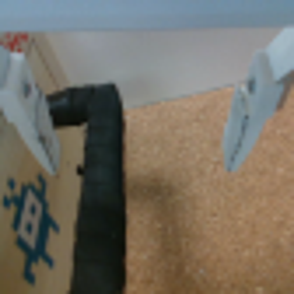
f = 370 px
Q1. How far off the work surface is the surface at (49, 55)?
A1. 13.6 centimetres

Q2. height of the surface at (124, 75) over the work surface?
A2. 5.0 centimetres

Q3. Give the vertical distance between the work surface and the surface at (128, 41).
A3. 9.2 centimetres

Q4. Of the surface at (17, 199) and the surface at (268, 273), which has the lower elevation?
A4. The surface at (268, 273)

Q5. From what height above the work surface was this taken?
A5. 32.9 centimetres

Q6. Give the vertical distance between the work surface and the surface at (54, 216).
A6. 8.1 centimetres

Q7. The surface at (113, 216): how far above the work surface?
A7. 15.2 centimetres

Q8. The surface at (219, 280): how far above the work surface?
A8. 0.0 centimetres

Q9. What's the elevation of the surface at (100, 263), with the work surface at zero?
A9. 15.5 centimetres

